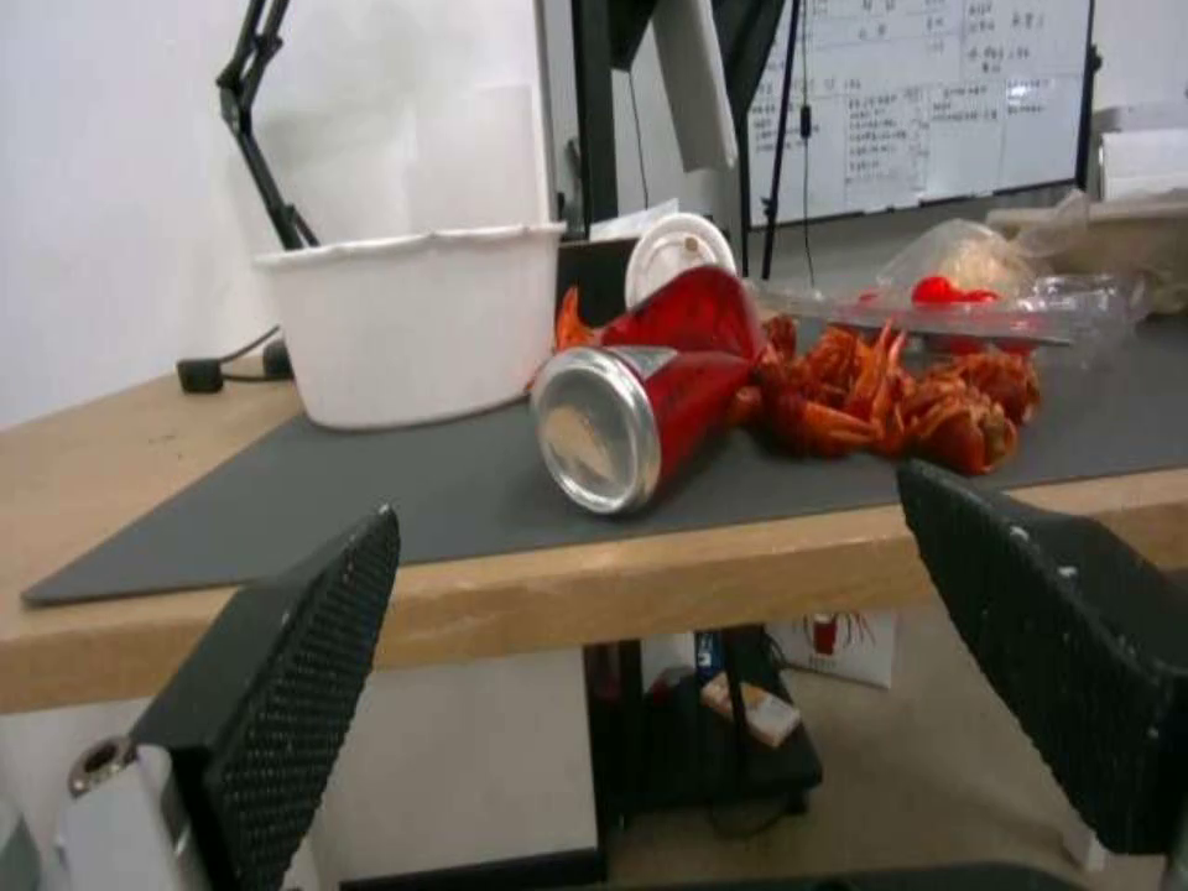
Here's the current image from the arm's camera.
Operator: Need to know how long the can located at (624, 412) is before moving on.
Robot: 0.073 m
